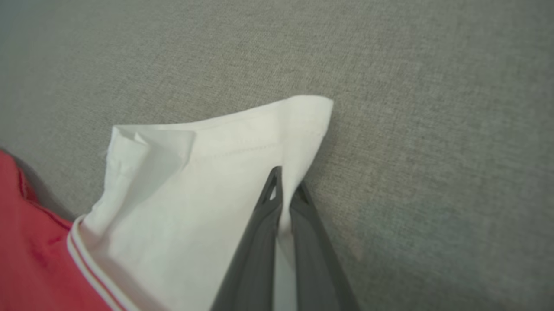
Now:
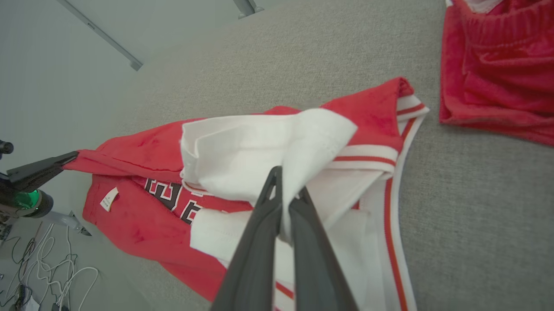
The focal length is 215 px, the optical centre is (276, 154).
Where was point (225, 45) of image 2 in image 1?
[72, 99]
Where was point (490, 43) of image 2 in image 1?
out of view
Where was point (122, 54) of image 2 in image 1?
out of view
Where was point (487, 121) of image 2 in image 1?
out of view
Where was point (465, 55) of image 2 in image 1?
out of view
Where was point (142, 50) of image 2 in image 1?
out of view
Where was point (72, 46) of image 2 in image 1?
out of view
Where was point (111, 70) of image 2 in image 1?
out of view
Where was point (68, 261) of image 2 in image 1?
out of view
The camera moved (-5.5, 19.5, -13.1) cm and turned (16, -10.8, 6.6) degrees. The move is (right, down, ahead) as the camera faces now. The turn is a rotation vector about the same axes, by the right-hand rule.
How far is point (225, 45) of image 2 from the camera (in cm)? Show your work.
Match in image 1: (72, 99)
Lens distortion: too large to triangulate
Depth: about 33.3 cm
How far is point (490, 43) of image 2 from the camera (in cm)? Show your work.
Match in image 1: out of view, so can't triangulate
Depth: about 10.1 cm
